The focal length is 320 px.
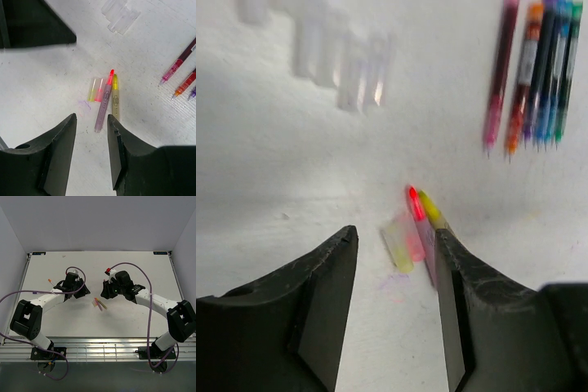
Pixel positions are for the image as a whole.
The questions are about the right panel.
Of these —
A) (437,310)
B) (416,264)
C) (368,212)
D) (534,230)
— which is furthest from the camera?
(534,230)

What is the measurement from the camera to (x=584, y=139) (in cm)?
32.6

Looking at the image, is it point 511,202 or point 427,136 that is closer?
point 427,136

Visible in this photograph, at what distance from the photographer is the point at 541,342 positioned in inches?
1.58

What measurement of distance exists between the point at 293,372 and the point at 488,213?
23.7cm

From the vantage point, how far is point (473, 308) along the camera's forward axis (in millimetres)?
65

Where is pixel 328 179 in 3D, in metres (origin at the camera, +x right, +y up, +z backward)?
(-0.040, 0.010, -0.204)

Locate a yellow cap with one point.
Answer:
(398,246)

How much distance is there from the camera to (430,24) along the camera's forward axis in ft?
0.68

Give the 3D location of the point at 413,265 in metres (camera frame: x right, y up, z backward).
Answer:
(0.018, -0.055, -0.257)

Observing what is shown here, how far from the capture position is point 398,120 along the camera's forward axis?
0.22 m

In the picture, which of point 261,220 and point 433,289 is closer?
point 261,220

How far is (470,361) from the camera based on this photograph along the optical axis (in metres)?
0.07

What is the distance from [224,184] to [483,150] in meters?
0.19

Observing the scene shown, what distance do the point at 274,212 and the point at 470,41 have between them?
0.579 feet

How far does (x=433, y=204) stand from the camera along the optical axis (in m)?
0.24

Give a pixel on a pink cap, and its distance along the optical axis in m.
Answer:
(413,238), 0.239 m

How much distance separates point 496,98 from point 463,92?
0.03 metres

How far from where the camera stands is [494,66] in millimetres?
243
